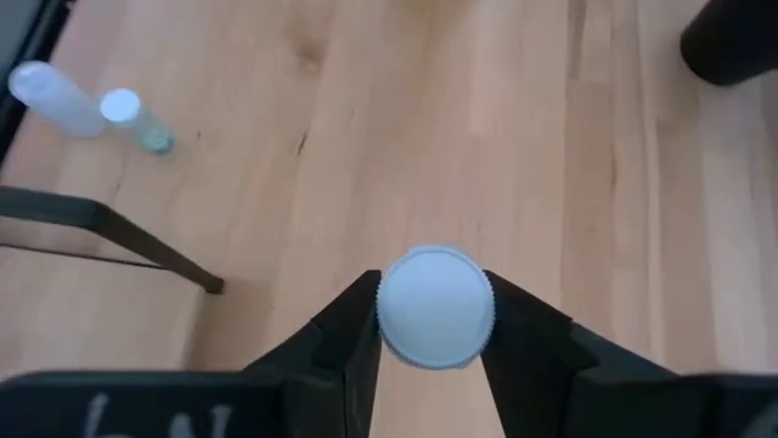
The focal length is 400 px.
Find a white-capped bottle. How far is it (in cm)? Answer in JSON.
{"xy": [434, 305], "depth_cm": 8.7}
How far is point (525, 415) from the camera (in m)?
0.072
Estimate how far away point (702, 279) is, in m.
0.355
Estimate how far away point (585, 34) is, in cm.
40.6
